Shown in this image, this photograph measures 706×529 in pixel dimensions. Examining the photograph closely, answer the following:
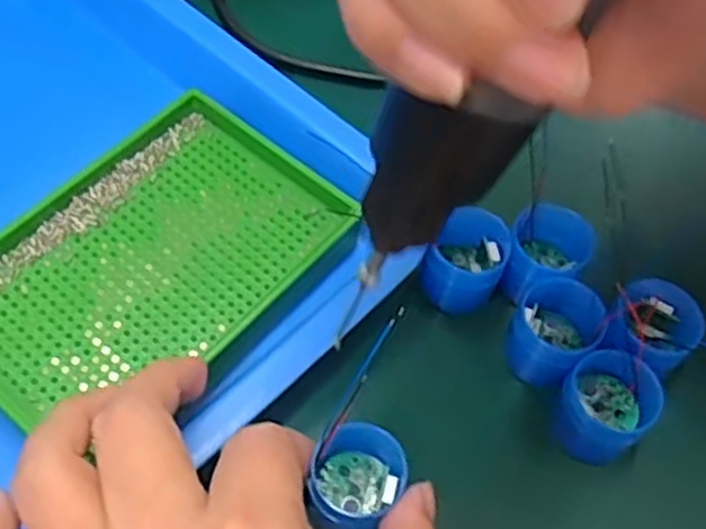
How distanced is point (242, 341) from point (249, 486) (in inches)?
3.47

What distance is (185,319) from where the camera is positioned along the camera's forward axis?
0.28 metres

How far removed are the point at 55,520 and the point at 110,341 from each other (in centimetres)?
8.9

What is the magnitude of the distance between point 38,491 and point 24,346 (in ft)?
0.30

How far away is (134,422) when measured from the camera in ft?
0.66

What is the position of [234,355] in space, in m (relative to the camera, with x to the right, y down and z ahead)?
(-0.040, 0.031, 0.273)

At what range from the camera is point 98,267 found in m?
0.29

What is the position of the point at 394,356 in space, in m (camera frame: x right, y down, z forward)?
(0.015, 0.034, 0.297)

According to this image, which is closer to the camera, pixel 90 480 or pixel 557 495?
pixel 90 480

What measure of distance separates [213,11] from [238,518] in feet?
0.91

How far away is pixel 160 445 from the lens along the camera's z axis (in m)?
0.20

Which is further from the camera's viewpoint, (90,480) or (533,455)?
(533,455)

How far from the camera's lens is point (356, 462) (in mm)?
264

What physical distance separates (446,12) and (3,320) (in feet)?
0.66

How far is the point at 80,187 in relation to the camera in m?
0.30

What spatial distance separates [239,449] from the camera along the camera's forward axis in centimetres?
20.7

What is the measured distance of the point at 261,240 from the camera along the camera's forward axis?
0.30 m

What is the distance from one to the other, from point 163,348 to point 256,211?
0.07 meters

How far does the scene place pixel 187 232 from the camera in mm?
299

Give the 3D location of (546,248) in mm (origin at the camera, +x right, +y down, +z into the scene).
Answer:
(75, -6, 315)
